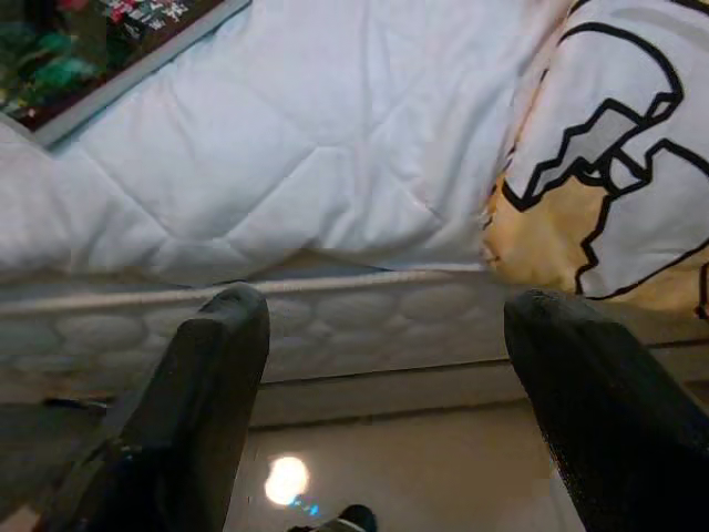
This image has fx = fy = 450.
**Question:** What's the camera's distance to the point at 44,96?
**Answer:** The camera is 11.3 inches from the point at 44,96.

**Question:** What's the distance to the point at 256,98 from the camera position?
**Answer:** It's about 12.0 inches away.

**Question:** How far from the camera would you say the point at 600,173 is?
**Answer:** Around 11.6 inches.

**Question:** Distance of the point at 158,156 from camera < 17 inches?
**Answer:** Yep

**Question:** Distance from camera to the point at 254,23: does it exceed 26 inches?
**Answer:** Nope

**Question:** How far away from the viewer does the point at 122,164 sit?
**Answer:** Close to 11.5 inches.

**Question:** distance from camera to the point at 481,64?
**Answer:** Close to 12.3 inches.

